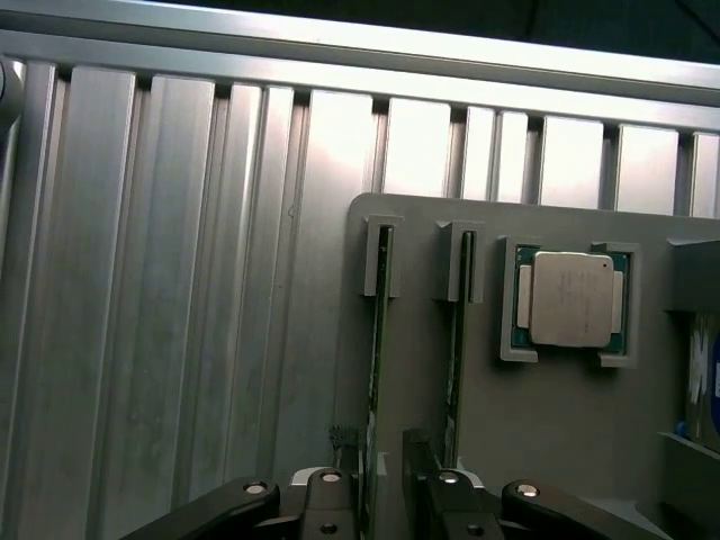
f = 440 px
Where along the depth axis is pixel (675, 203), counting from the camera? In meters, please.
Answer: The distance between the camera and pixel (675, 203) comes out to 0.229 m.
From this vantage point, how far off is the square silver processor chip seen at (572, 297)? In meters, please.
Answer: Looking through the camera, the square silver processor chip seen at (572, 297) is about 0.200 m away.
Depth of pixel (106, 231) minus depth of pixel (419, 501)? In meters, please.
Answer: The additional distance from the camera to pixel (106, 231), beyond pixel (419, 501), is 0.108 m.
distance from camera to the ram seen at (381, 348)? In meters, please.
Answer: The distance between the lens and the ram seen at (381, 348) is 0.197 m.
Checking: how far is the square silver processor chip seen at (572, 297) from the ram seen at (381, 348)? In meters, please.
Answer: The direct distance between the square silver processor chip seen at (572, 297) and the ram seen at (381, 348) works out to 0.090 m.
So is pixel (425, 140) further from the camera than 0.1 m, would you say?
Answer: Yes.
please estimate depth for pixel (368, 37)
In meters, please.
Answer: In camera coordinates, pixel (368, 37) has a depth of 0.225 m.
